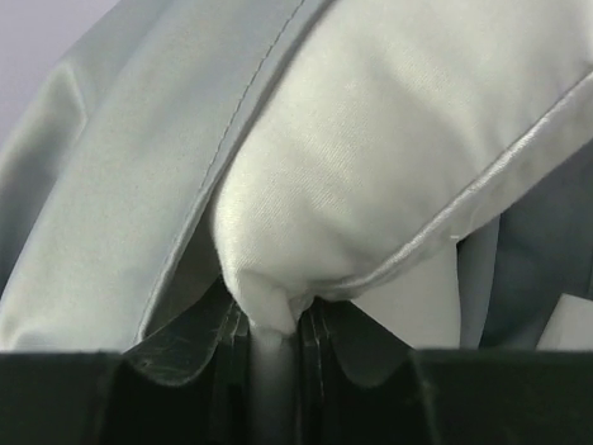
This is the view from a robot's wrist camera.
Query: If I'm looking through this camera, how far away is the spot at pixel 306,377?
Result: About 8.8 cm from the camera.
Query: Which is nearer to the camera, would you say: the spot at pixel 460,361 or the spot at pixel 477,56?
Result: The nearer one is the spot at pixel 460,361.
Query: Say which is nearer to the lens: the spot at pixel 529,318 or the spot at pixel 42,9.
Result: The spot at pixel 529,318 is nearer.
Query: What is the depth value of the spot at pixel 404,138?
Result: 9.9 cm, roughly.
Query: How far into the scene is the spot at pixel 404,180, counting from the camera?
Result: The spot at pixel 404,180 sits about 9.9 cm away.
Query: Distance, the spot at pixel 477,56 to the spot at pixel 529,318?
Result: I get 19.3 cm.
